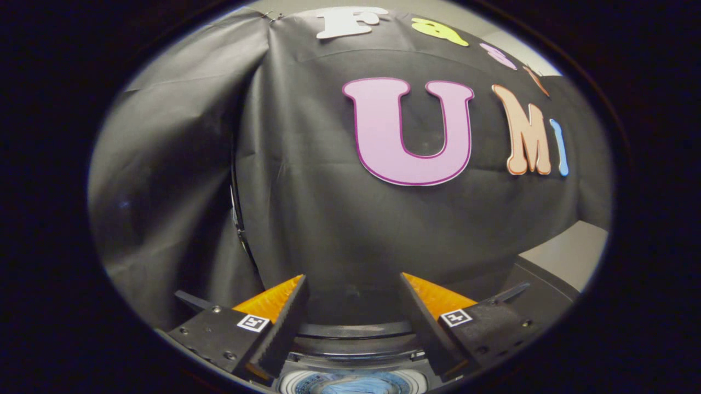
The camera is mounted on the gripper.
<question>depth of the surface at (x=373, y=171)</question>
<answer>38.1 centimetres</answer>
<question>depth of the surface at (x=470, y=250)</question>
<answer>40.8 centimetres</answer>
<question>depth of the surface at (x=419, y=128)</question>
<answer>34.7 centimetres</answer>
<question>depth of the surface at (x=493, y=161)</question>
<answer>34.3 centimetres</answer>
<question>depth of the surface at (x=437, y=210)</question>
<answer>39.0 centimetres</answer>
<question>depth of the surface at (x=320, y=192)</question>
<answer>38.7 centimetres</answer>
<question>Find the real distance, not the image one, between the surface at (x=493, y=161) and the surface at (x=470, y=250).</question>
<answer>28.0 centimetres</answer>
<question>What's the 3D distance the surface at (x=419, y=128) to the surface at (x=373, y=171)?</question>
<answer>15.6 centimetres</answer>
